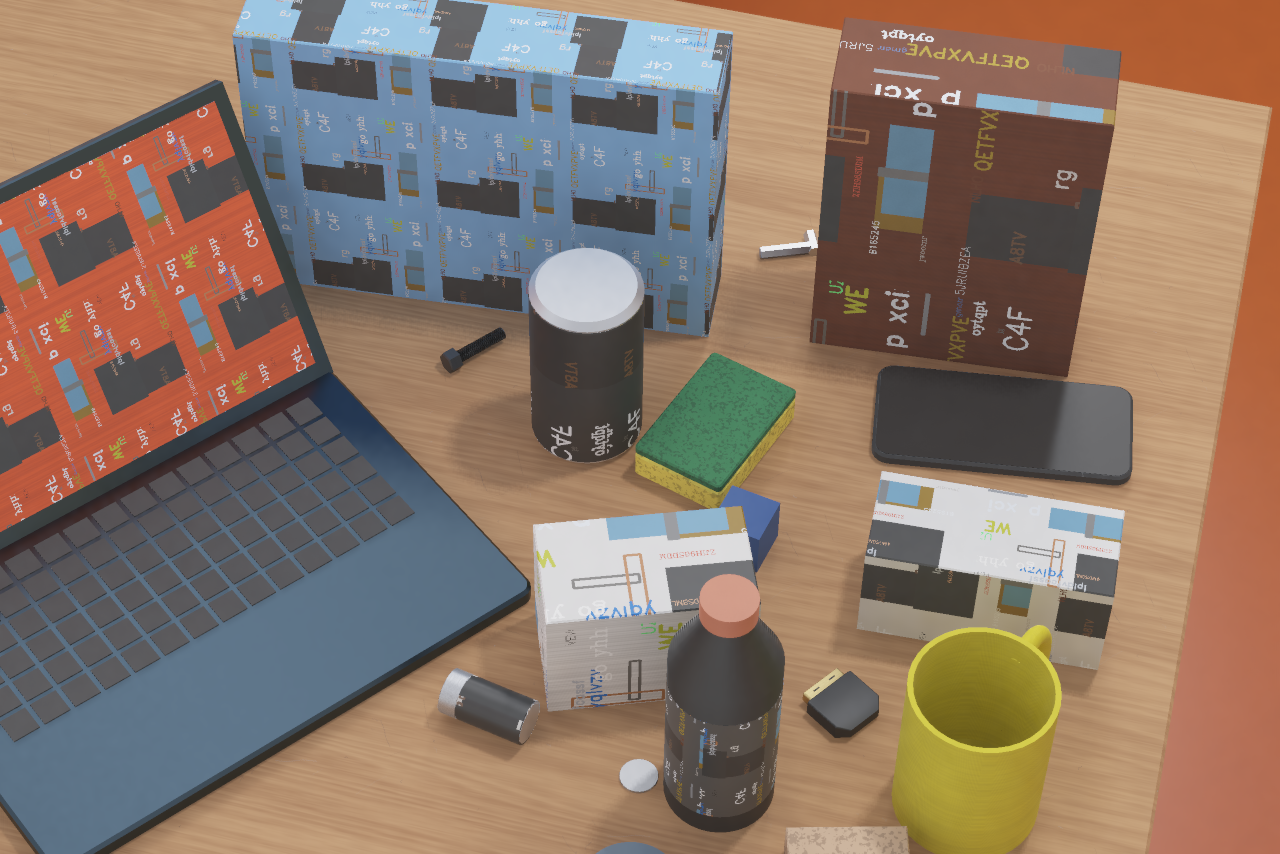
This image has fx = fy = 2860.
From the viewpoint of this photo, the phone seen at column 1003, row 425 is 1.7m away.
Looking through the camera, the spot at pixel column 230, row 409 is about 1.7m away.
The camera is separated from the coin seen at column 638, row 776 by 1.5m.
From where the picture was taken, the hex key seen at column 792, row 248 is about 1.8m away.
The laptop seen at column 191, row 493 sits 1.7m from the camera.
The distance from the camera to the spot at pixel column 143, row 704 comes out to 1.6m.
From where the picture was taken, the spot at pixel column 1075, row 193 is about 1.6m away.
The z-distance from the camera to the spot at pixel column 161, row 738 is 1.5m.
